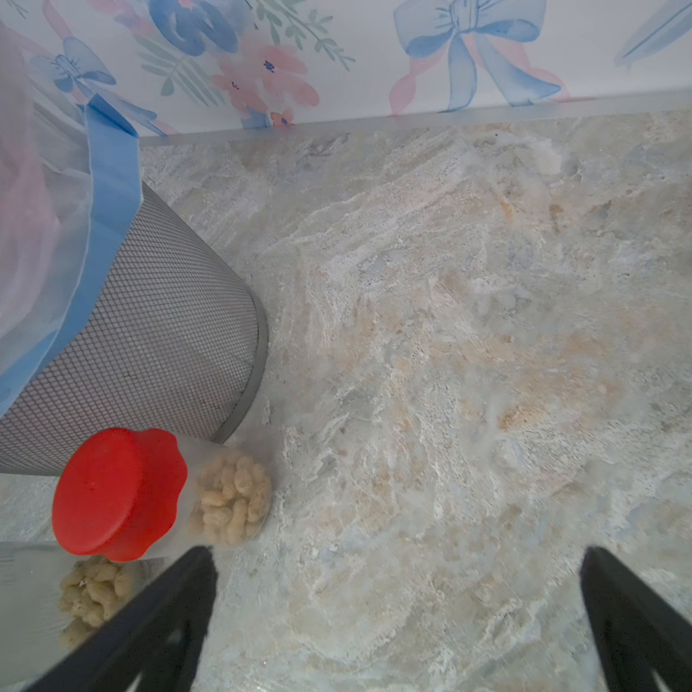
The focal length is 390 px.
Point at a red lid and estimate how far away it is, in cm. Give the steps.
Position in the image: (125, 474)
Edges: (58, 482), (177, 501)
Size in the image = sqrt((177 - 58)^2 + (501 - 482)^2) = 121 px
Actual size: about 6.9 cm
Depth = focal length * actual size / size in the image = 390 * 6.9 / 121 = 22.2 cm
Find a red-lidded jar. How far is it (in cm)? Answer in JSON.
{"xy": [155, 493], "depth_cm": 22.2}
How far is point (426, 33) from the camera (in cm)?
39.1
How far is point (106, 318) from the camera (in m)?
0.234
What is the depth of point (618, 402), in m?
0.276
